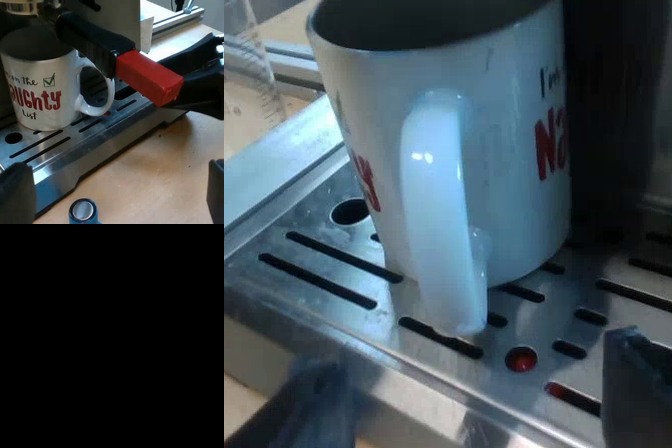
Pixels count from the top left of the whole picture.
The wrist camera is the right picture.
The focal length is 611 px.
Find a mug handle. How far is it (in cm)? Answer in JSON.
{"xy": [441, 230], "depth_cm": 15.4}
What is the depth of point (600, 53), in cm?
22.1
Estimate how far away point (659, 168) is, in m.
0.24
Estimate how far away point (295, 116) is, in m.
0.37
